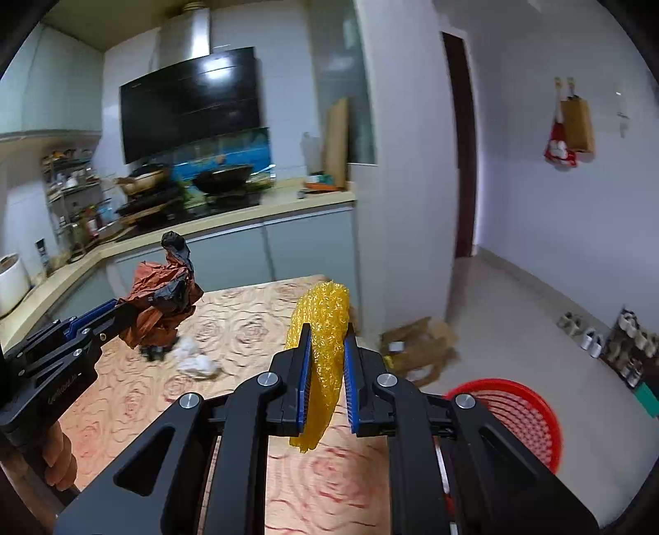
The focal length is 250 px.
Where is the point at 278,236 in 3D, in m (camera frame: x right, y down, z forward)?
(-0.199, -0.136, 1.012)

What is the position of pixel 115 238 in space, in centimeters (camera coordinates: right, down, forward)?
(-110.8, -16.9, 97.4)

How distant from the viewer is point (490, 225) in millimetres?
1868

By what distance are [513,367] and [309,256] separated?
1160 mm

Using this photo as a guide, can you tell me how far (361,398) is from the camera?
0.073 meters

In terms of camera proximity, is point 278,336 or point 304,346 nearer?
point 304,346

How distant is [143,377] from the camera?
13.09 inches

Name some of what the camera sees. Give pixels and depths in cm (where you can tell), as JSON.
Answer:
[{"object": "bag", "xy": [157, 296], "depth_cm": 15.2}, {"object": "yellow foam net", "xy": [323, 329]}]

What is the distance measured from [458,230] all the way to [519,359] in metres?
1.297

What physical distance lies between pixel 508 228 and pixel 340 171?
1574 millimetres

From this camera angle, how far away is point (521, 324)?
1203mm

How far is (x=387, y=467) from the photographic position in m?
0.203

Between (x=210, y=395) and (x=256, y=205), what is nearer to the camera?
(x=210, y=395)

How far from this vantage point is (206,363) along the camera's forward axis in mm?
337

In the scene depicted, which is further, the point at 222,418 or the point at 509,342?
the point at 509,342

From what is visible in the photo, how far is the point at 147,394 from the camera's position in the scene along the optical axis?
11.79 inches

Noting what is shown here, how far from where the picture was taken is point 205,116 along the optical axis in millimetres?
1072

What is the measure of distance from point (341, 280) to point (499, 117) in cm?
178.2
